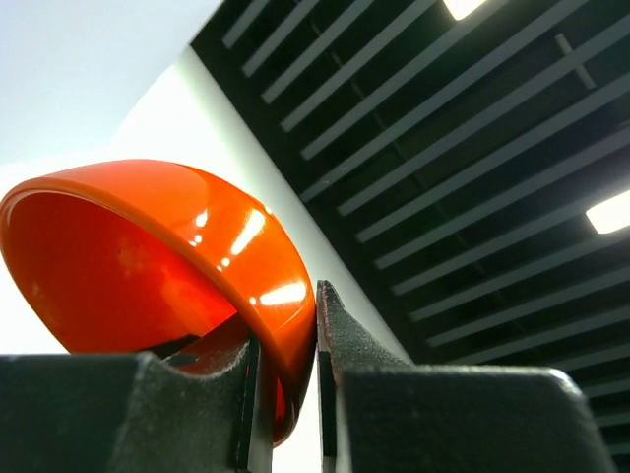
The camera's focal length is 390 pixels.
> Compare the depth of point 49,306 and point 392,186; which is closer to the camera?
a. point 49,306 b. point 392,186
a
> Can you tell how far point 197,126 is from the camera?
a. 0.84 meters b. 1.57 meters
b
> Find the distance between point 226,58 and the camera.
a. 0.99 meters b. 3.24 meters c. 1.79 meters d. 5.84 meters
c
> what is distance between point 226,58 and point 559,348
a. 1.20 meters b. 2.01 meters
b
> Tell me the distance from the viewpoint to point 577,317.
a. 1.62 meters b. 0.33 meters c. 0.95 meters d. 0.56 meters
a
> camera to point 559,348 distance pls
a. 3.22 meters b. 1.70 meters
b
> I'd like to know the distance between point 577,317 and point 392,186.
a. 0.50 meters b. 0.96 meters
b
